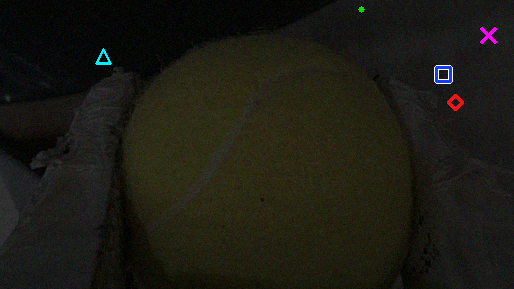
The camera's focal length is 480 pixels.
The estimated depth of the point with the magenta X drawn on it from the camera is 74.4cm.
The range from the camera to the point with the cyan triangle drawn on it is 26.3cm.
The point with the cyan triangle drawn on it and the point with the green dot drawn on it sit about 54.5cm from each other.
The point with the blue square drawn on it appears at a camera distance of 73.6cm.
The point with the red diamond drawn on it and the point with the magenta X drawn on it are 11.6cm apart.
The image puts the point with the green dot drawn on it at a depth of 72.6cm.
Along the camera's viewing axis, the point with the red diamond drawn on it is 73.7cm out.
